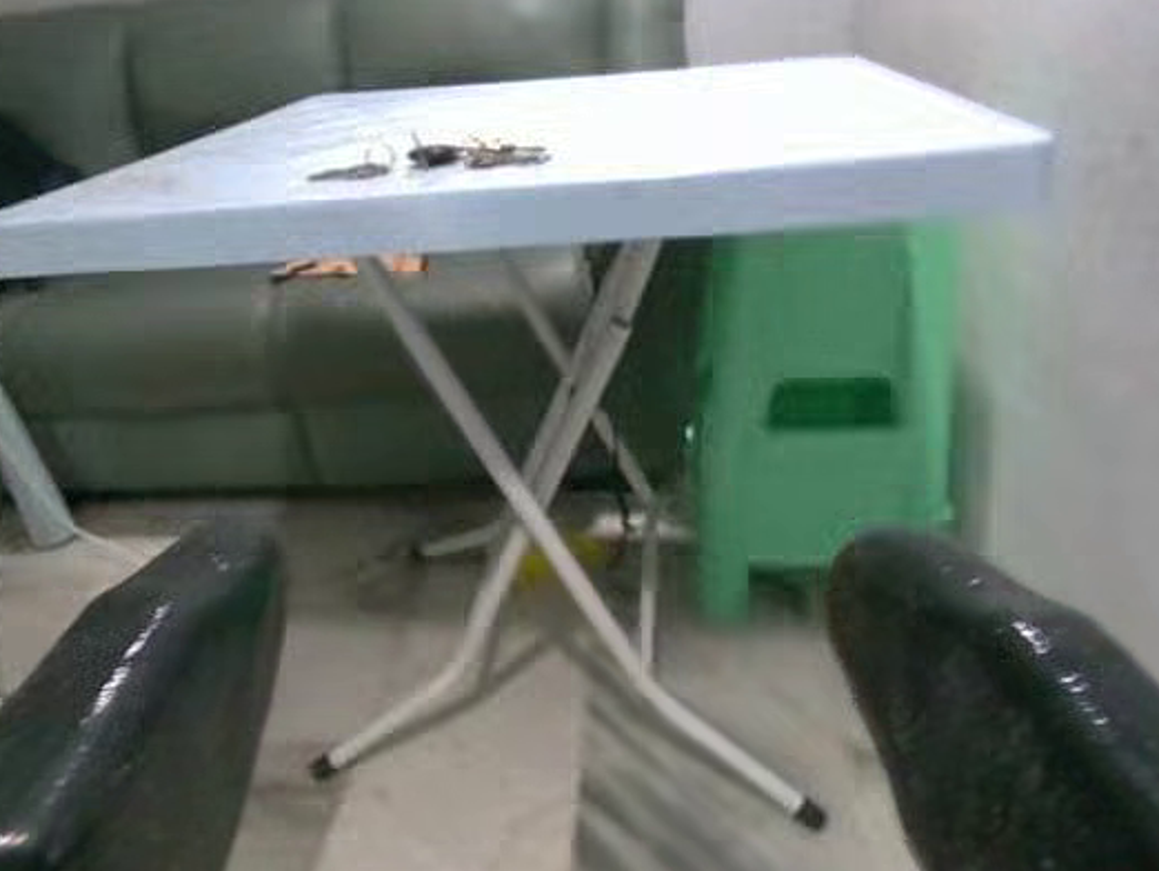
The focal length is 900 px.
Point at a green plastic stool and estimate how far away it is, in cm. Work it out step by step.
Pixel: (827, 325)
Endpoints: (698, 423), (951, 423)
Size in pixels = 951 - 698 = 253 px
Real size ≈ 31.2 cm
Distance from the camera = focal length × real size / size in pixels = 900 × 31.2 / 253 = 111.0 cm
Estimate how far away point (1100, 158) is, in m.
0.850
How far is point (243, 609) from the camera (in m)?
0.081
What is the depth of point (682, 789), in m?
1.035
